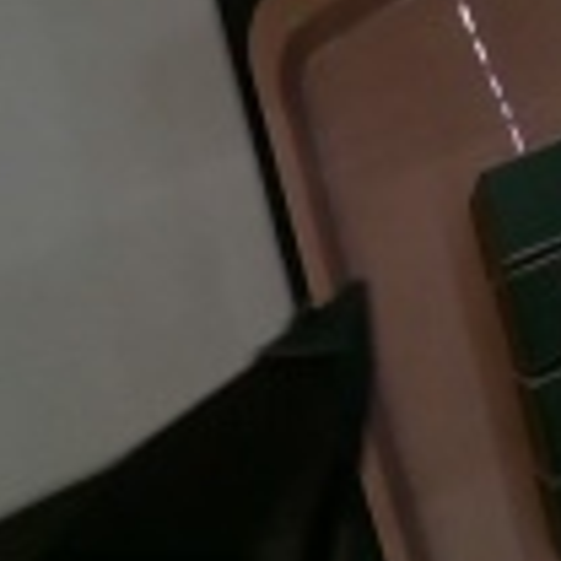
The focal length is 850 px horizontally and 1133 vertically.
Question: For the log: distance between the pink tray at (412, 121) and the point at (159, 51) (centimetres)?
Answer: Around 8.5 centimeters

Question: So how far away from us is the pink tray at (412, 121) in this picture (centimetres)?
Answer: Around 27.6 centimeters

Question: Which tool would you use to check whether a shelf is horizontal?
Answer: A spirit level

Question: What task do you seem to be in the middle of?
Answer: I seem to be working at a tray holding dark green items, perhaps to pick one up or put one down, but the photo doesn't make it certain.

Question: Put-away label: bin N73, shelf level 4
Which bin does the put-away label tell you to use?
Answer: Bin N73

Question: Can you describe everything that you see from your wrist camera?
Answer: The view is dim and blurry, with a pinkish-brown tray with a raised, rounded rim filling much of the right side. Some dark green, block-like shapes with thin light lines between them sit at the right edge, and a dashed pale line runs near the top. A dark pointed shape, probably part of my gripper, comes in from the lower left over a plain pale grey surface.

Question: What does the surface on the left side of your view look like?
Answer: Plain, pale grey and smooth

